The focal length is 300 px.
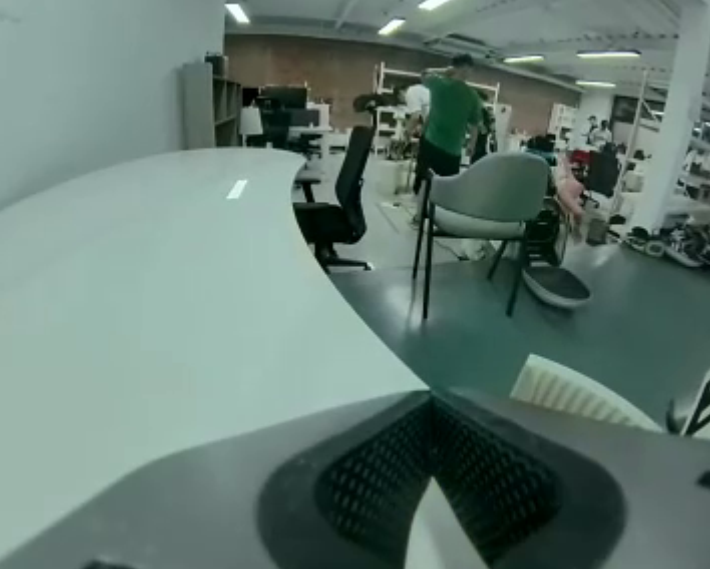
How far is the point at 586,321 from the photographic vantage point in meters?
1.311

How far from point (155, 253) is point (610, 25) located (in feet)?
17.663

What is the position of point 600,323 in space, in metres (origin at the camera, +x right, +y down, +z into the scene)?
(1.273, 0.252, 1.285)

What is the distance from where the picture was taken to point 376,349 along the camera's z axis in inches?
7.91

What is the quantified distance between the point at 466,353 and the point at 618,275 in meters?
1.545

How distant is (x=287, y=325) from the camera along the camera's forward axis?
219 mm

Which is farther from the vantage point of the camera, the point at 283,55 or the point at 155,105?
the point at 283,55

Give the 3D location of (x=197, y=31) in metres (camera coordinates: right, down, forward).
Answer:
(-0.863, -1.209, 1.184)

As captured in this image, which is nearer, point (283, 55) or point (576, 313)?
point (576, 313)

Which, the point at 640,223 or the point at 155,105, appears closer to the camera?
the point at 155,105

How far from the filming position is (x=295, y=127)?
3589 millimetres

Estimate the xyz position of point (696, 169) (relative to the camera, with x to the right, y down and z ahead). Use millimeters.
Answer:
(4636, -1469, 2338)

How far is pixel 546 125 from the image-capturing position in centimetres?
399.9

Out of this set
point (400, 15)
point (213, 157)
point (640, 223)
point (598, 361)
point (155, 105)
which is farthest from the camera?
point (400, 15)

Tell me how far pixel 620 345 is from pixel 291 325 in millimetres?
1641

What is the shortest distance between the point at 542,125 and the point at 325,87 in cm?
388.9

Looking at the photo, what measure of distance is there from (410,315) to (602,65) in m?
5.549

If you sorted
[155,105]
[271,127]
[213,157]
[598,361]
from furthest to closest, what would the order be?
[271,127]
[598,361]
[155,105]
[213,157]

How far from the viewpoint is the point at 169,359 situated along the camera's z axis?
18.7 cm

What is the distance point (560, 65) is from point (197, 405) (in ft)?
19.631

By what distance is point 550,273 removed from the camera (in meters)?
1.524

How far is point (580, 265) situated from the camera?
1.814 meters

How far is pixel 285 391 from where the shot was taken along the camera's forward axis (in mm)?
173
